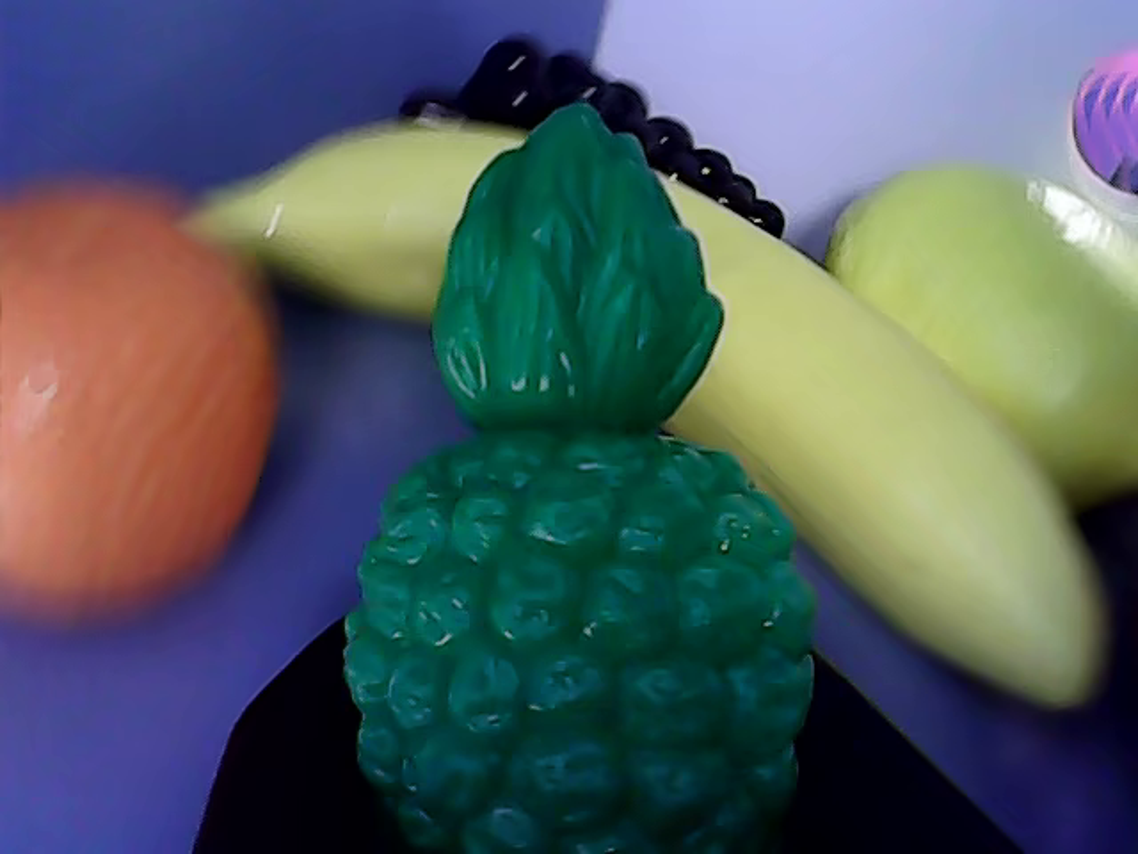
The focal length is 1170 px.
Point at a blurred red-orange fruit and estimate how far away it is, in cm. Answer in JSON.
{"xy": [125, 394], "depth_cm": 11.0}
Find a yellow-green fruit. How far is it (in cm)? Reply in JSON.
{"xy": [996, 303], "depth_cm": 18.8}
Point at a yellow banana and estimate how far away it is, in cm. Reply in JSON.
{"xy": [872, 463], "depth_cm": 16.0}
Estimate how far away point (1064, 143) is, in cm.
22.8
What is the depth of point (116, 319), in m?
0.110
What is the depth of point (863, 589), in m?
0.165
